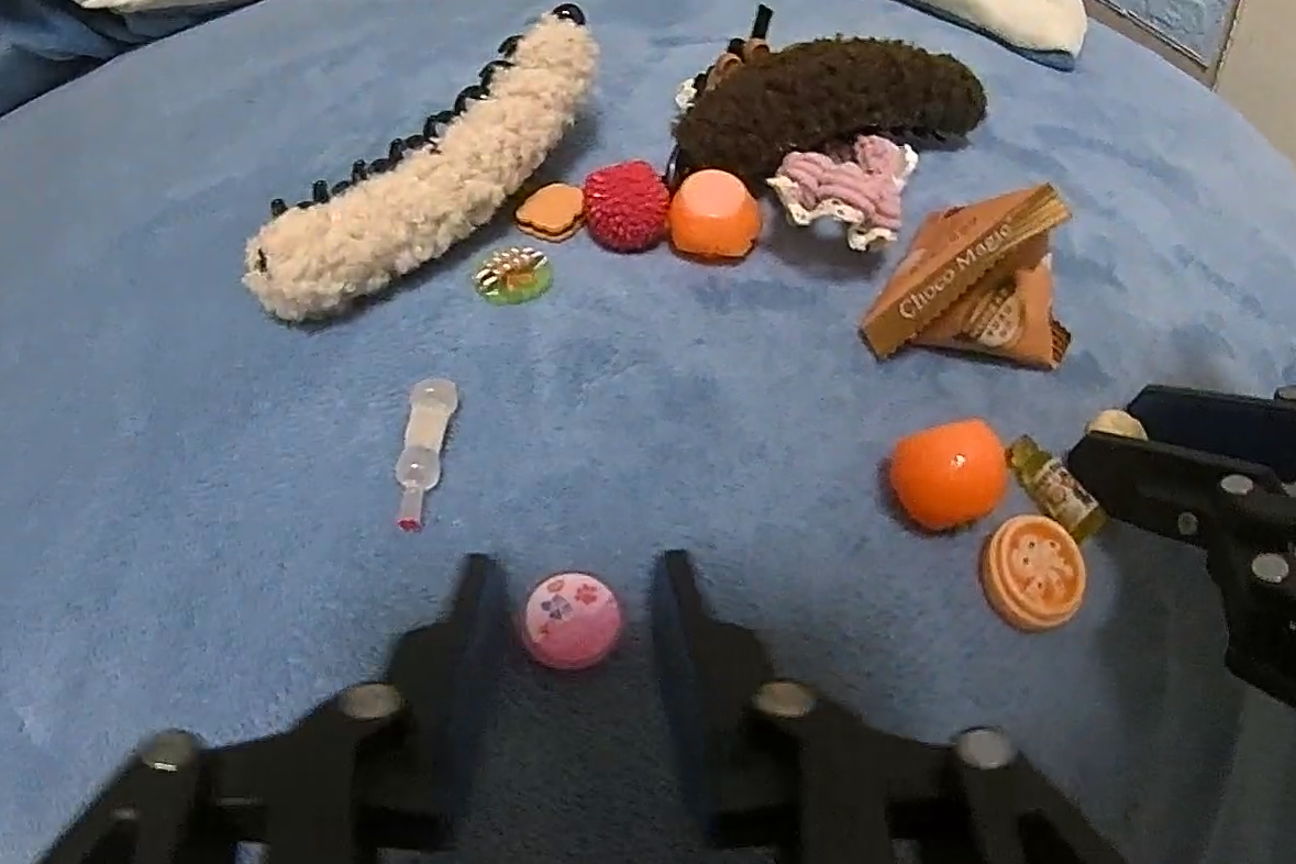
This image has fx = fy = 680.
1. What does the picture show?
Black grippers are over a soft blue surface scattered with fuzzy hair clips, small toy fruits, a brown wrapped packet and other little trinkets.
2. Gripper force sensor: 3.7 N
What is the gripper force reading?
3.7 N
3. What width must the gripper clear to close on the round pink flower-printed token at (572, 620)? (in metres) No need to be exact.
approx. 0.02 metres
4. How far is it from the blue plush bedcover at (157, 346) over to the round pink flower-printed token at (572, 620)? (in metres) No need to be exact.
approx. 0.15 metres
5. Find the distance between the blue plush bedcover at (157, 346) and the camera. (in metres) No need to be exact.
approx. 0.17 metres
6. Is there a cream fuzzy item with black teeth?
Yes, there is.
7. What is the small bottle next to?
The small bottle is next to a round orange slice-like piece.
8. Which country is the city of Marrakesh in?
Marrakesh is in Morocco.
